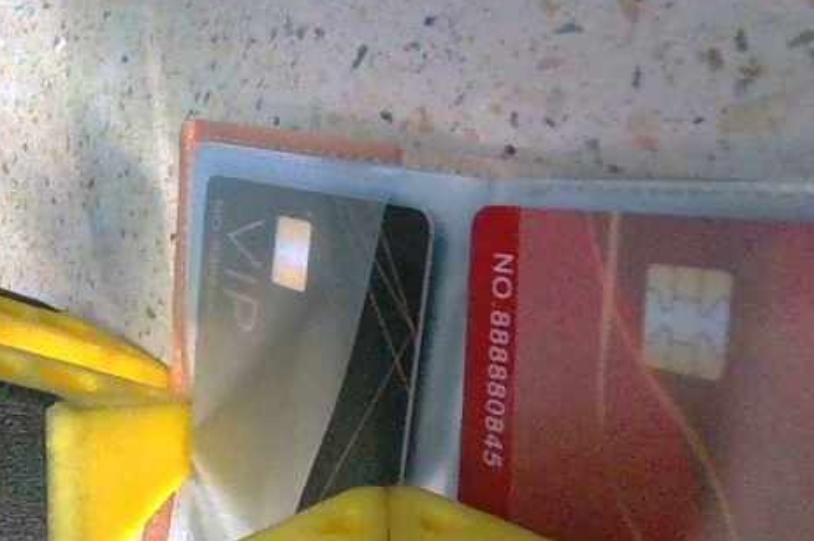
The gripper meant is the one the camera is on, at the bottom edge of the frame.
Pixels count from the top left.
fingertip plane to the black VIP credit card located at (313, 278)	25 millimeters
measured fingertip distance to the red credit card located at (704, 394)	45 millimeters
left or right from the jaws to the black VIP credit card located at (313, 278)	left
